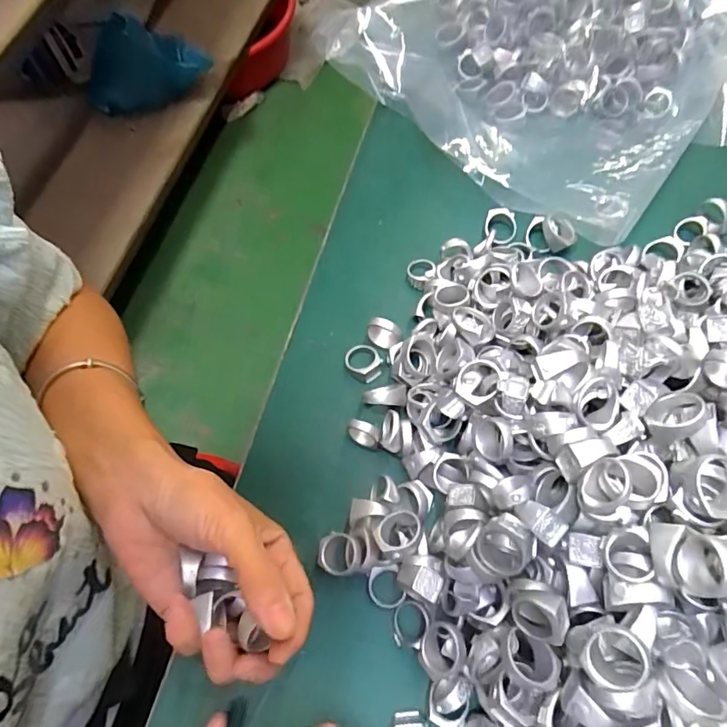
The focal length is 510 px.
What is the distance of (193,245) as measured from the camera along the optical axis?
1309 millimetres

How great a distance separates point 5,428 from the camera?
0.713 feet

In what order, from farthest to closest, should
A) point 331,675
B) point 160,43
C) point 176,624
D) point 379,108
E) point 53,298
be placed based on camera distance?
point 160,43 > point 379,108 > point 53,298 > point 331,675 > point 176,624

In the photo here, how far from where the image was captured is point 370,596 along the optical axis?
0.29 metres

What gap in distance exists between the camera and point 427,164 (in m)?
0.40

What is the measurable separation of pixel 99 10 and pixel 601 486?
1.38 meters

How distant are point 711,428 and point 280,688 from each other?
253mm

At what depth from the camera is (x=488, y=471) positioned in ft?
0.89

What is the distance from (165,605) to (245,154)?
4.473 feet

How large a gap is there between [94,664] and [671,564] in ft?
1.02

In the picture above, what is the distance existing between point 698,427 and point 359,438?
0.588 ft

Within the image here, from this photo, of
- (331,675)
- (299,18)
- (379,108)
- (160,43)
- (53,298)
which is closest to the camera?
(331,675)

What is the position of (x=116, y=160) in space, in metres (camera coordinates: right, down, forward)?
(-0.585, -0.481, 1.214)

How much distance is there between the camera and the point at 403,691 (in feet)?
0.89

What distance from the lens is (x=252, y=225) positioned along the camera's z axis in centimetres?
130.6

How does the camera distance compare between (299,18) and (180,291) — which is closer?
(180,291)

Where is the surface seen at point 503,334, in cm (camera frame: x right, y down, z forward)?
(8.3, -1.7, 30.5)

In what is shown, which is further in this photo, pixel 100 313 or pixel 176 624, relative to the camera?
pixel 100 313

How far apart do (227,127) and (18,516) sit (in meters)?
1.50

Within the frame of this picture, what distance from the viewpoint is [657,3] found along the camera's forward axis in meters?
0.44

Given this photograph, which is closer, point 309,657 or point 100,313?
point 309,657

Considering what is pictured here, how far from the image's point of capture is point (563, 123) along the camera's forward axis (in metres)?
0.41

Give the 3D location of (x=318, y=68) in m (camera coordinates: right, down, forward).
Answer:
(-0.126, -0.830, 1.440)
